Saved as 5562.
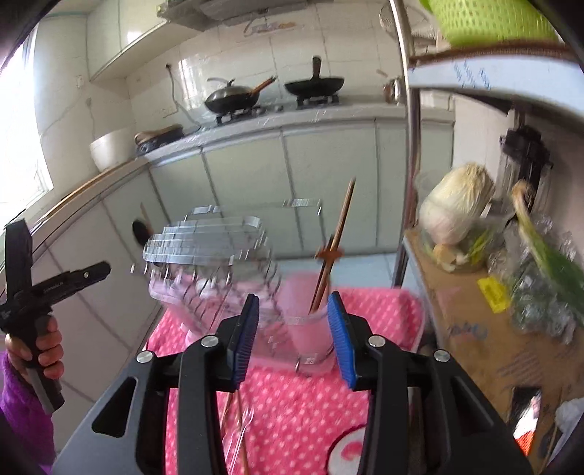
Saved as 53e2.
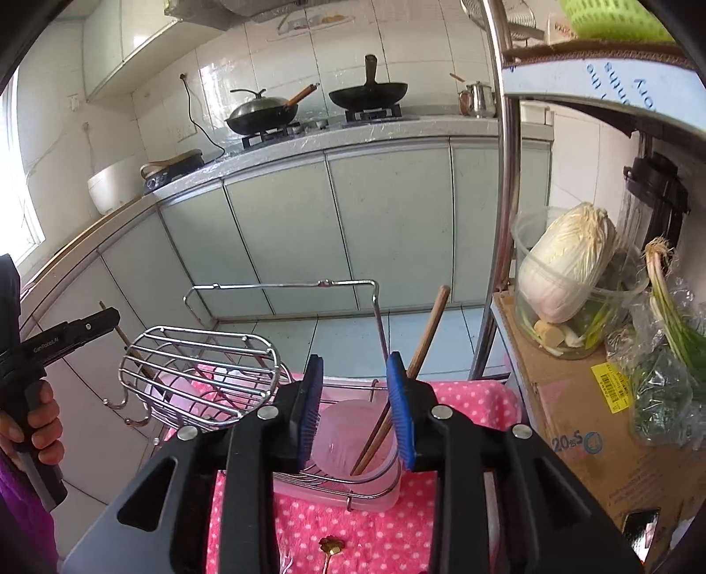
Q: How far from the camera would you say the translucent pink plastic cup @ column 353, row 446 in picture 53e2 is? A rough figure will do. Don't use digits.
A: Sixteen centimetres.
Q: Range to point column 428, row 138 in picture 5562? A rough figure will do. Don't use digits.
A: Seventy-seven centimetres.
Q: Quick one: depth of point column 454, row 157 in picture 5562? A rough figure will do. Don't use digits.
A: Seventy-eight centimetres.
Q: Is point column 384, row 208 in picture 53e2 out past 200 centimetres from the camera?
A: No.
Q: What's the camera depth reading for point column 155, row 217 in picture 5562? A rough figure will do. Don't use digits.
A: One hundred ten centimetres.
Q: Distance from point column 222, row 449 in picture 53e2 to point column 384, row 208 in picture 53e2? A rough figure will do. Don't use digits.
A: Eighty-nine centimetres.
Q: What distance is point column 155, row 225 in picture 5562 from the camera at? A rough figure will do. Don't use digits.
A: One hundred ten centimetres.
